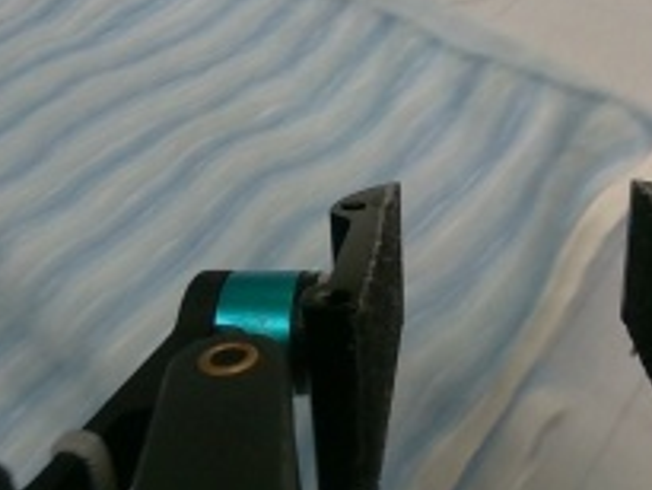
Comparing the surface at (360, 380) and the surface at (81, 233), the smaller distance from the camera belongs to the surface at (360, 380).
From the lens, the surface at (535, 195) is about 169 millimeters away.
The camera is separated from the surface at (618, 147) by 169 millimeters.
